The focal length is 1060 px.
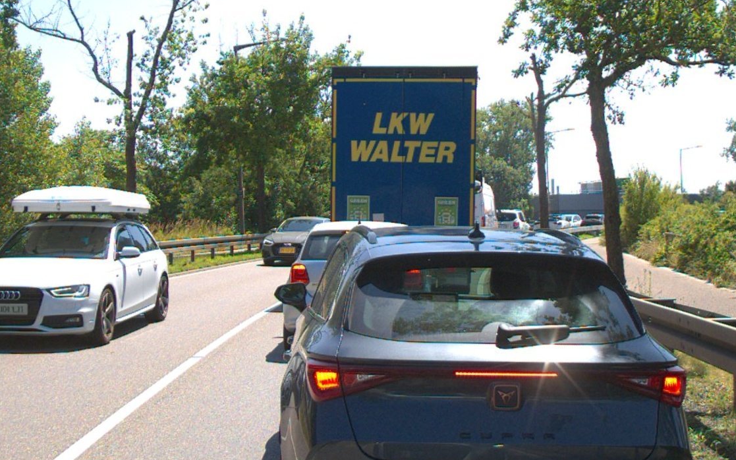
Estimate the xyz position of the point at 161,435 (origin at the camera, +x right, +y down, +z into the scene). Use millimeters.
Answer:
(-1440, 1366, 7389)

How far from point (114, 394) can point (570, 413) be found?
19.5 feet

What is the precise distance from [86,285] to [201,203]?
139 ft

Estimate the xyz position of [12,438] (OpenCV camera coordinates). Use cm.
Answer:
(-239, 134, 708)

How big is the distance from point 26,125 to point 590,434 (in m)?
26.7

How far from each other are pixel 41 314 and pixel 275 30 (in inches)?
1159

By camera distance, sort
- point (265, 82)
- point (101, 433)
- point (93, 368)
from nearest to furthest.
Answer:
point (101, 433), point (93, 368), point (265, 82)

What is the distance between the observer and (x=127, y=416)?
8.07 m

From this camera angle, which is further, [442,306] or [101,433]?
[101,433]

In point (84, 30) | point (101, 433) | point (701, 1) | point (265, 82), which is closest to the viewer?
point (101, 433)

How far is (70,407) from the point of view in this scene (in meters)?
8.38

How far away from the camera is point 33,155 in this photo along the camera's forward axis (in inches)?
1152

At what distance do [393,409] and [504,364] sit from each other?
438 millimetres

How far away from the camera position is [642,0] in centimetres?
1429

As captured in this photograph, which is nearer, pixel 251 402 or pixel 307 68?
pixel 251 402

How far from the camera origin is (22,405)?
8361mm

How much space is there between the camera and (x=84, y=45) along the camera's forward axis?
2645 centimetres

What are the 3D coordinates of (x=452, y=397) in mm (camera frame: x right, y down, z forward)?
(312, 589, 3944)

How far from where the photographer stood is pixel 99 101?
2702 cm

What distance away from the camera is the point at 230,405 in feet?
28.0

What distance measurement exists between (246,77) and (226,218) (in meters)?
14.6

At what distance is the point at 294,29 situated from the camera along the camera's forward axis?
39.2 meters

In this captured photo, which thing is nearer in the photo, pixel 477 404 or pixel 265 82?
pixel 477 404
